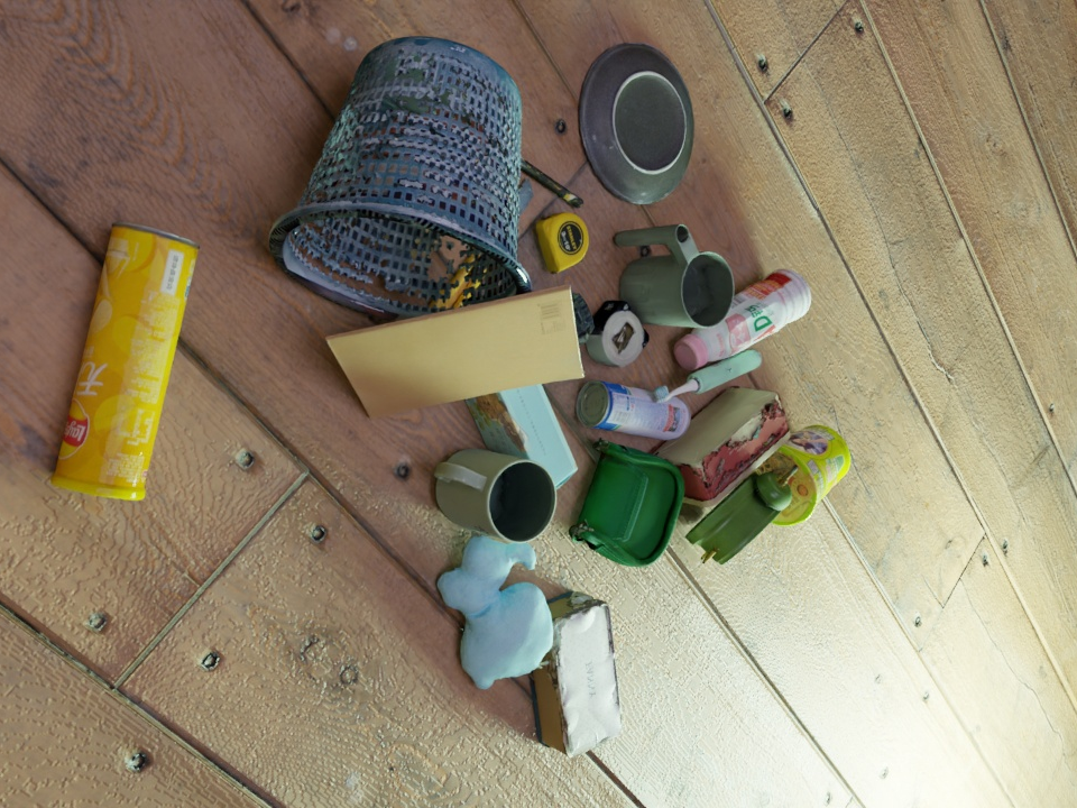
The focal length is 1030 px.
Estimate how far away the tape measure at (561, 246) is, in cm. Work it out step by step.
Opposite edges: (554, 214), (572, 267)
Physical size ≈ 6.0 cm
Size in the image = sqrt((572 - 554)^2 + (267 - 214)^2) = 56 px
Depth = focal length * physical size / size in the image = 1030 * 6.0 / 56 = 110.4 cm
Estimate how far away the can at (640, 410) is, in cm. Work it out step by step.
Opposite edges: (576, 400), (690, 421)
Physical size ≈ 13.2 cm
Size in the image = sqrt((690 - 576)^2 + (421 - 400)^2) = 116 px
Depth = focal length * physical size / size in the image = 1030 * 13.2 / 116 = 117.2 cm
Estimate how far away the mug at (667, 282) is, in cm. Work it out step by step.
Opposite edges: (619, 281), (734, 281)
Physical size ≈ 12.8 cm
Size in the image = 734 - 619 = 115 px
Depth = focal length * physical size / size in the image = 1030 * 12.8 / 115 = 114.6 cm
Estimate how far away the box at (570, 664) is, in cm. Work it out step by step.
Opposite edges: (565, 593), (583, 754)
Physical size ≈ 18.1 cm
Size in the image = sqrt((583 - 565)^2 + (754 - 593)^2) = 162 px
Depth = focal length * physical size / size in the image = 1030 * 18.1 / 162 = 115.1 cm
